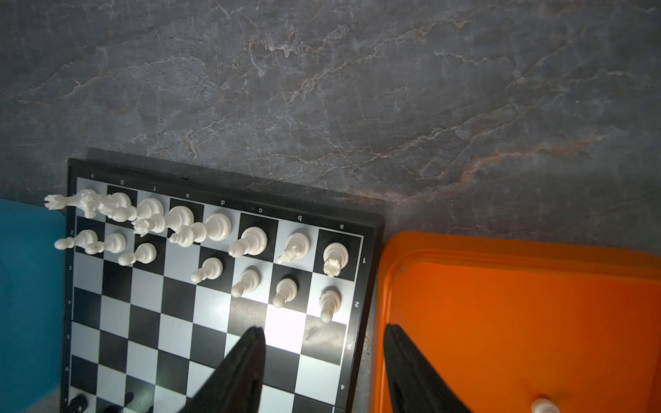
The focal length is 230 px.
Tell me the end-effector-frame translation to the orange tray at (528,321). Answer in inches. 5.8 in right, 2.1 in down, 1.9 in forward
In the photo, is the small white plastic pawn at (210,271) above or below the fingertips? above
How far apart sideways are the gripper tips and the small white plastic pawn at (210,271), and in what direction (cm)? 8.5 cm left
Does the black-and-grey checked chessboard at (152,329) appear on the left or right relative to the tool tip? left
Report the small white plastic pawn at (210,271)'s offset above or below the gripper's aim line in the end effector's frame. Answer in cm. 3.5 cm down
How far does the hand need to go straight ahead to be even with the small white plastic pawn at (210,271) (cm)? 7.6 cm
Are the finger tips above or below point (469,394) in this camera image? above
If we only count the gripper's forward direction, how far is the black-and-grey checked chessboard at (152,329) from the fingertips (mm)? 75 mm
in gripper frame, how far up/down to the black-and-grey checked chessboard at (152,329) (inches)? 3.7 in down
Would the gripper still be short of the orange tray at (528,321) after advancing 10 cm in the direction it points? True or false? false
